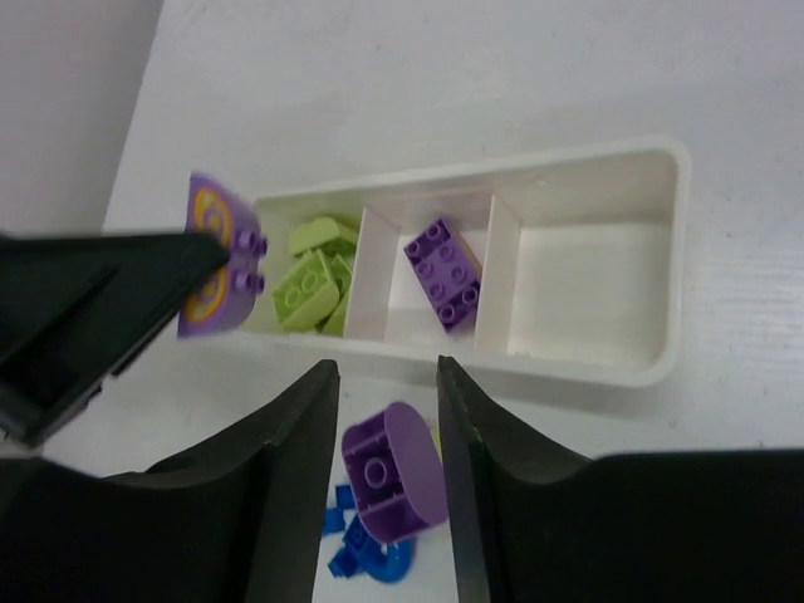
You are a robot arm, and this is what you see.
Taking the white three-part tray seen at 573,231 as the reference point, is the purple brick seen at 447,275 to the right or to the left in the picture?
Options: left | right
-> left
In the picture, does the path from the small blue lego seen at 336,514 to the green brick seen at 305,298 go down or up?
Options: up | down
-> up
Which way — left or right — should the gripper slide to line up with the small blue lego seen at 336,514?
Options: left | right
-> left
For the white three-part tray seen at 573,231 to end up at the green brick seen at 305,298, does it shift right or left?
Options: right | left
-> left
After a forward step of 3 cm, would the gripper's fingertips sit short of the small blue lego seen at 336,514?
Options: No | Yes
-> No
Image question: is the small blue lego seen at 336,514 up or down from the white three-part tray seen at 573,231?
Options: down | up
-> down
